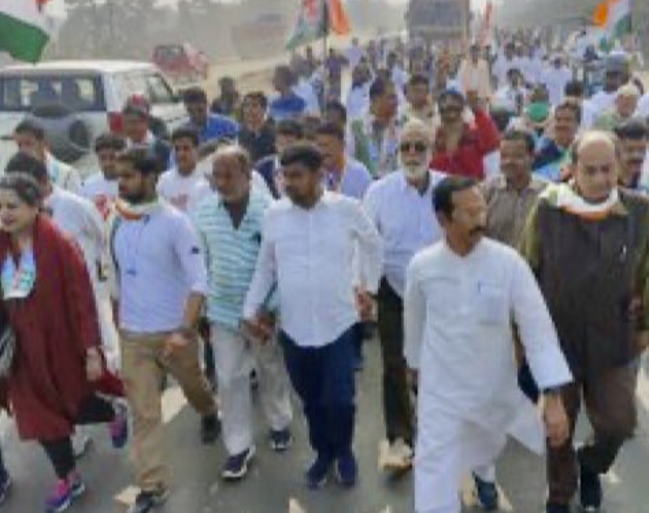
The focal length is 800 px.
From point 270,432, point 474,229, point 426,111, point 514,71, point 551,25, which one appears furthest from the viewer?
point 551,25

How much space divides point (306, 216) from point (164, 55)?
3225 centimetres

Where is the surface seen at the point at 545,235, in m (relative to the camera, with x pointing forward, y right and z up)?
(3.56, 0.97, 0.09)

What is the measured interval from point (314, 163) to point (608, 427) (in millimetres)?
1821

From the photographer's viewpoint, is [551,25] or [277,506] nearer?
[277,506]

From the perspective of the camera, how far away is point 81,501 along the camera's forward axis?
14.0 ft

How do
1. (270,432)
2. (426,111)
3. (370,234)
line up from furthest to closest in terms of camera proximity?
(426,111)
(270,432)
(370,234)

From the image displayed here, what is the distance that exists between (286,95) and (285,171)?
480 cm

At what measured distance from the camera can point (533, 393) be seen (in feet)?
14.1

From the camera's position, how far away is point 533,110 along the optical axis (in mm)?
7055

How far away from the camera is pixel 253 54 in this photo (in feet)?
212

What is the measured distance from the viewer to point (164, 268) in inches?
160

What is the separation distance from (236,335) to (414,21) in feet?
79.6

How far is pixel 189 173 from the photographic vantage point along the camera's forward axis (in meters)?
5.39

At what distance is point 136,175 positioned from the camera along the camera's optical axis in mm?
3965

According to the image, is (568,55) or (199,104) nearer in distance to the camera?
(199,104)

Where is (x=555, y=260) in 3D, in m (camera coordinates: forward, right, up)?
(3.54, 1.01, -0.02)

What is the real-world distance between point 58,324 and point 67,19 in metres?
80.8

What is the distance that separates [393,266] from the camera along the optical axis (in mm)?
4355

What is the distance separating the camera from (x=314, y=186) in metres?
3.93

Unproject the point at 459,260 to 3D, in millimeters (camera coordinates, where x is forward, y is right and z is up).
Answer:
(3196, 535, -16)

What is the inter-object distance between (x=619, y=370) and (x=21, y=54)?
178 inches

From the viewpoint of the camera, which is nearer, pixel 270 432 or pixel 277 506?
pixel 277 506
